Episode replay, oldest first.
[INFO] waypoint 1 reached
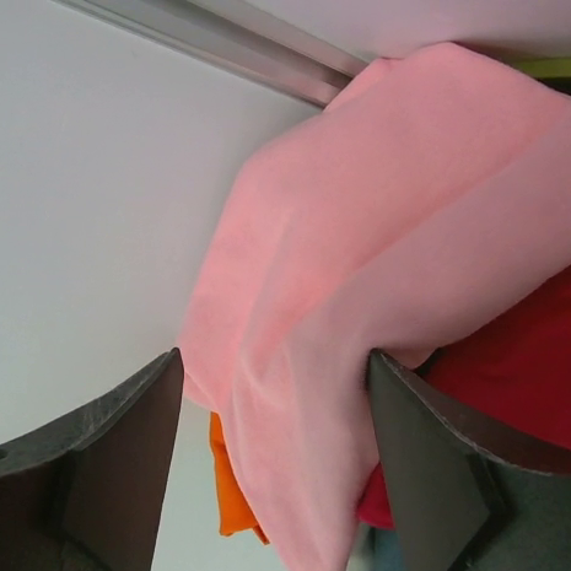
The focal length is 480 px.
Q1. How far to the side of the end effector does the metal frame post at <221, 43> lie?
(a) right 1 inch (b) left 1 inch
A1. b

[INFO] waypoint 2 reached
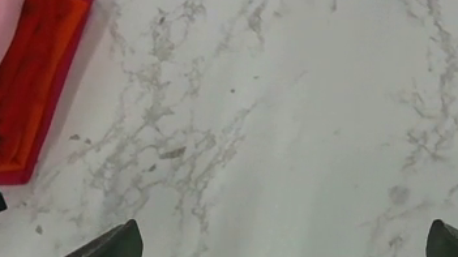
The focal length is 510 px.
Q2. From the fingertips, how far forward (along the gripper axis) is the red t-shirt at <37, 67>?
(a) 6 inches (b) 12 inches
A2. b

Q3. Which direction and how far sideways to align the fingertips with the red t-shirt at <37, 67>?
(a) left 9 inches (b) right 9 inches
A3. a

